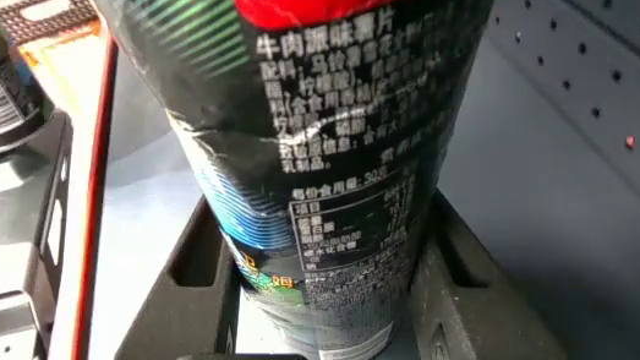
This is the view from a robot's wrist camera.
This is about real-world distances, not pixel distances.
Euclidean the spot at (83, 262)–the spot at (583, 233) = 270 mm
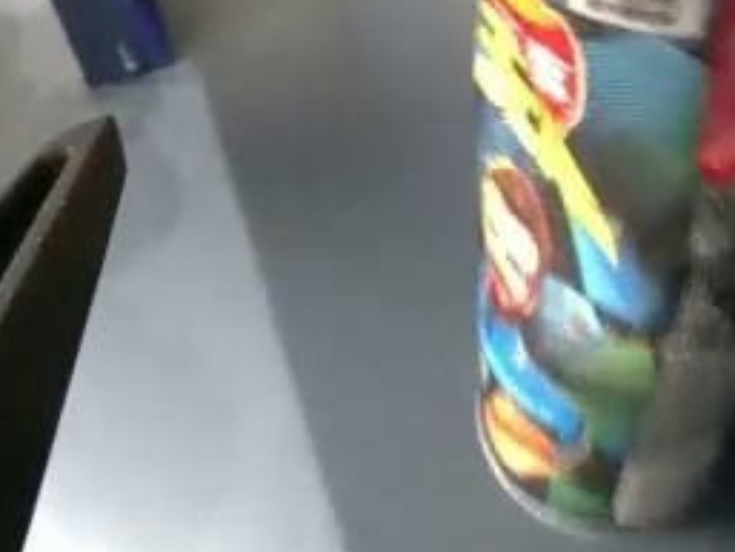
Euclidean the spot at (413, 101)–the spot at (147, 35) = 104 mm
